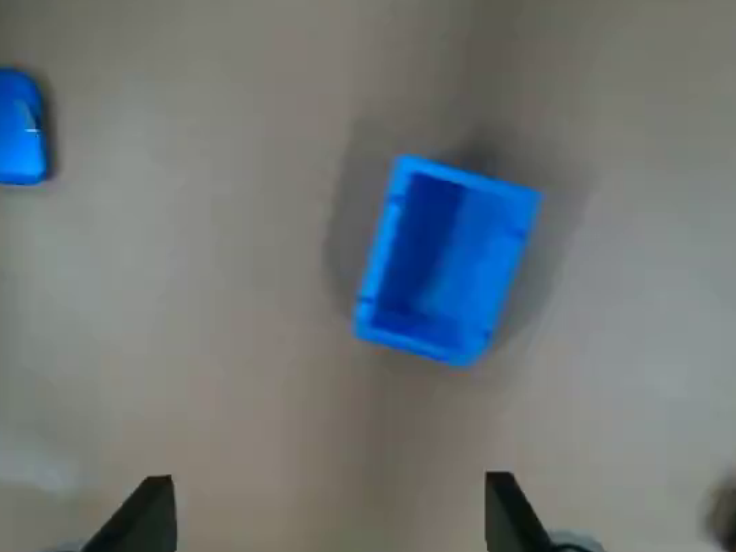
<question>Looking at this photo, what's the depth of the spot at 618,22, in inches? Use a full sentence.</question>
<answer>The spot at 618,22 lies at roughly 17.2 inches from the camera.</answer>
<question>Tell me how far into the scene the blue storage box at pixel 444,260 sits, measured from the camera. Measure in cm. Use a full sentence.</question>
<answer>In camera coordinates, the blue storage box at pixel 444,260 has a depth of 50.4 centimetres.</answer>
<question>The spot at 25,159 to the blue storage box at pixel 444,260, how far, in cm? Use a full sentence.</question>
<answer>In the real scene, the spot at 25,159 and the blue storage box at pixel 444,260 are separated by 43.1 centimetres, point to point.</answer>
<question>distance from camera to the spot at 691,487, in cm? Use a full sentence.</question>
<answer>The spot at 691,487 sits 53.4 centimetres from the camera.</answer>
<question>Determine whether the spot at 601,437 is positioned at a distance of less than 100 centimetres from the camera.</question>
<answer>yes</answer>
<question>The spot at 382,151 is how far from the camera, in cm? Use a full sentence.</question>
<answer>Measured from the camera, the spot at 382,151 is 48.9 centimetres away.</answer>
